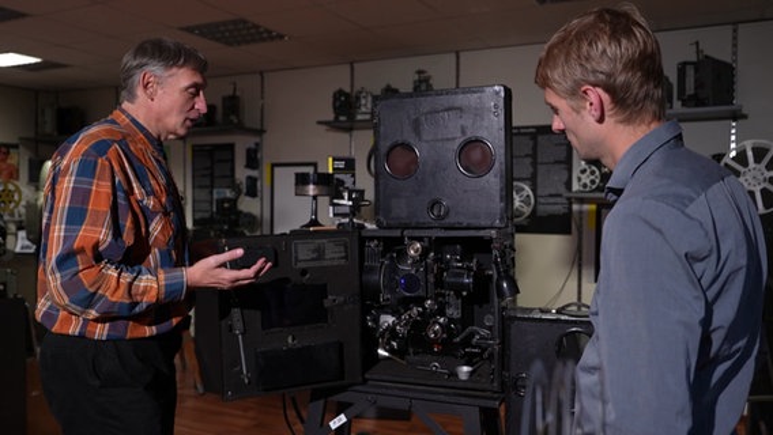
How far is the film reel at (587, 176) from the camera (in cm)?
441.0
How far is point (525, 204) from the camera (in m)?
4.617
